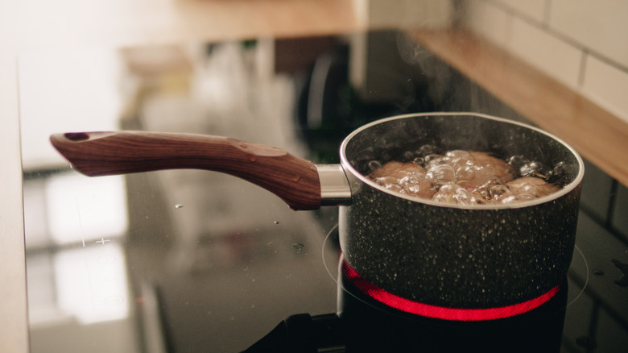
Work out how long the pan rim is. (in meters) Answer in a sentence.
The longest visible dimension of the pan rim is 0.154 m.

Which is the longer object end to end, the saucepan at (389, 213) or the wooden handle? Answer in a sentence.
Looking at the saucepan at (389, 213) and the wooden handle, the one that is larger in reality is the saucepan.

